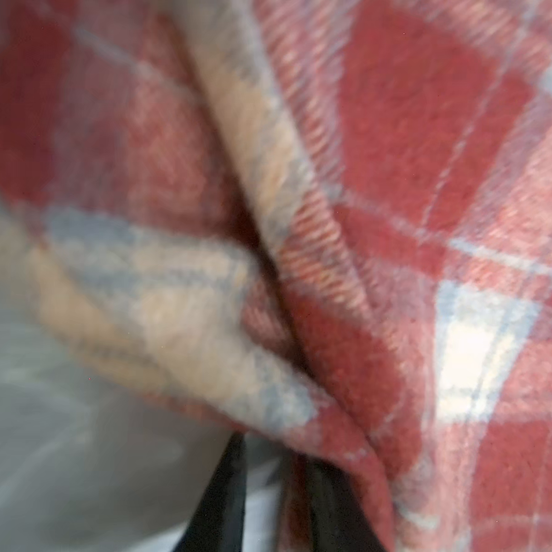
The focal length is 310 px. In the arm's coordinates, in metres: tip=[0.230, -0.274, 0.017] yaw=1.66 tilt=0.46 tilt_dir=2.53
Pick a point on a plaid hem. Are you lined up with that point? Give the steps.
Plaid hem: pixel (470, 192)
Spot straight below the gripper: (272, 439)
Gap right in the picture ≈ 0.047 m
Gap up in the picture ≈ 0.071 m
Picture right, in the arm's axes = (cos(yaw), sin(yaw)) = (cos(1.66), sin(1.66)) = (-0.089, 0.996)
Picture up, in the arm's axes = (-sin(yaw), cos(yaw)) = (-0.996, -0.089)
Move = gap right * picture right + gap up * picture up = 0.047 * (-0.089, 0.996) + 0.071 * (-0.996, -0.089) = (-0.075, 0.040) m
Goal = tip + move = (0.230, -0.274) + (-0.075, 0.040) = (0.155, -0.234) m
Distance to move = sqrt((-0.075)^2 + 0.040^2) = 0.085 m
Lined up (within 0.02 m)? 0.085 >= 0.02, so no
